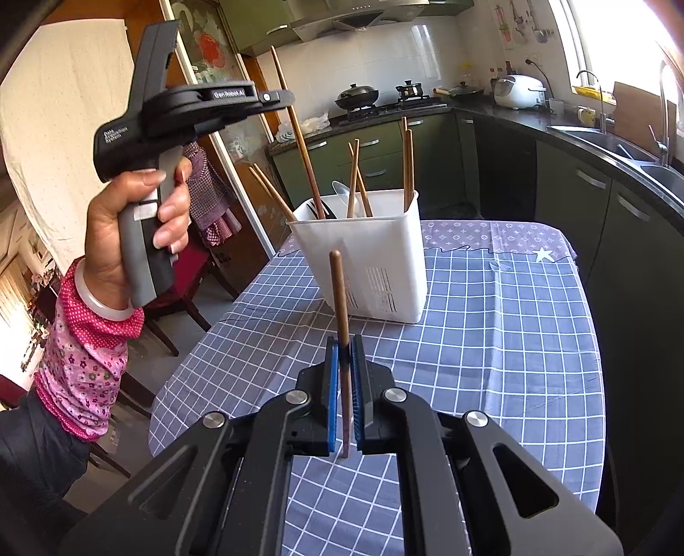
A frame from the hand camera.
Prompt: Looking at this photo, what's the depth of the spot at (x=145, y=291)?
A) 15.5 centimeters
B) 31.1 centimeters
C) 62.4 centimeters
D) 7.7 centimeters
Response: A

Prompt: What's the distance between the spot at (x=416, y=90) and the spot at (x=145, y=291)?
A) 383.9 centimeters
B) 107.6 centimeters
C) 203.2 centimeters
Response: C

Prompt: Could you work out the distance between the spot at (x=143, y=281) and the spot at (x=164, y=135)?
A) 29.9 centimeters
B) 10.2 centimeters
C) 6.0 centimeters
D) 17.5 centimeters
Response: B

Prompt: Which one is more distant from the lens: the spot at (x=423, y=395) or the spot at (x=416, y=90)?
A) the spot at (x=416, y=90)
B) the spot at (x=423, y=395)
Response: A

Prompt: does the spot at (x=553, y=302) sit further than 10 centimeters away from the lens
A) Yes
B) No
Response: A

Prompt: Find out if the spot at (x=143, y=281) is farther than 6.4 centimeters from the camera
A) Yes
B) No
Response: A

